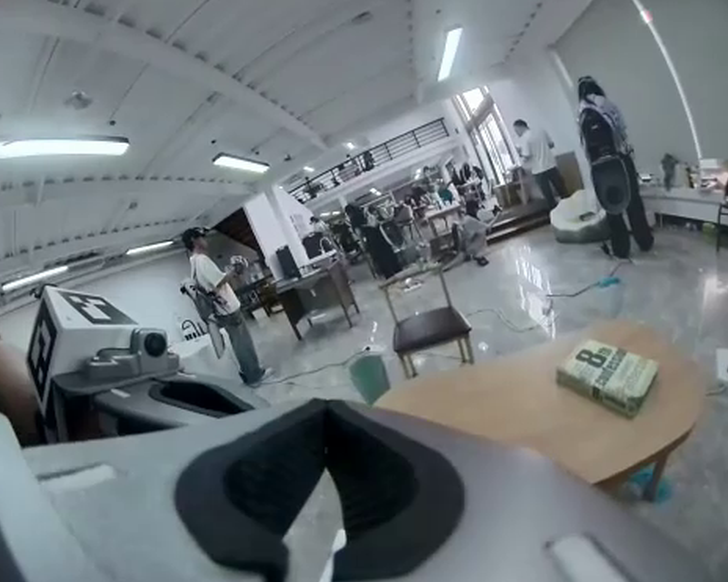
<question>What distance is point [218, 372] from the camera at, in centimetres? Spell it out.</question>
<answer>two hundred twenty-four centimetres</answer>
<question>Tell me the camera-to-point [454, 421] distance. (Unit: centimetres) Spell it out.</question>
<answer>sixty-four centimetres</answer>
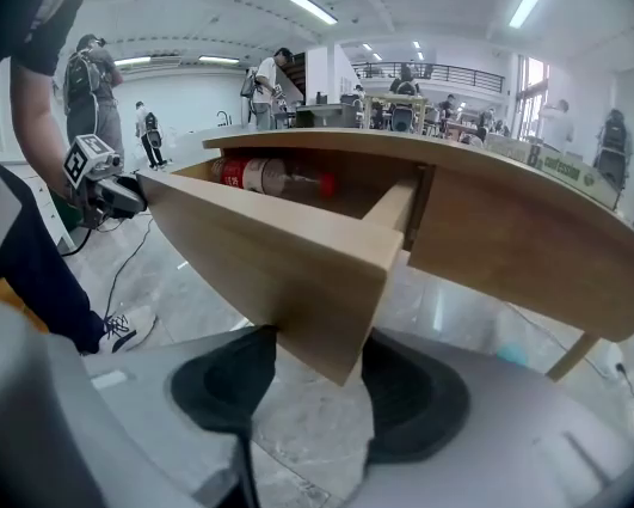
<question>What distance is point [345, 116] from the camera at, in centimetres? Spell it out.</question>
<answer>one hundred ninety-six centimetres</answer>
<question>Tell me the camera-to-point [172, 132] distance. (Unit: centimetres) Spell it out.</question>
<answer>three hundred thirty-one centimetres</answer>
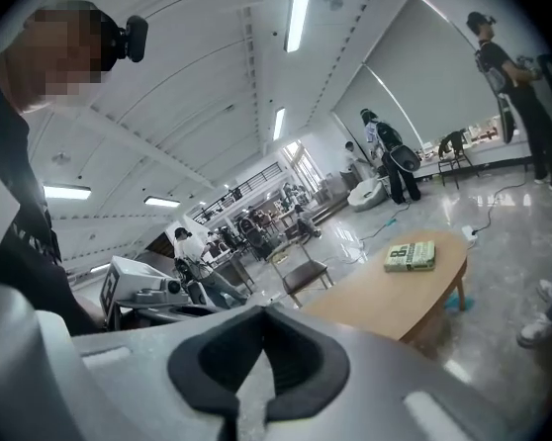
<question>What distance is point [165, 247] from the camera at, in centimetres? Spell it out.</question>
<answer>four hundred forty-three centimetres</answer>
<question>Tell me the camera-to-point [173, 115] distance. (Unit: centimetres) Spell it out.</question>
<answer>one hundred fifty-seven centimetres</answer>
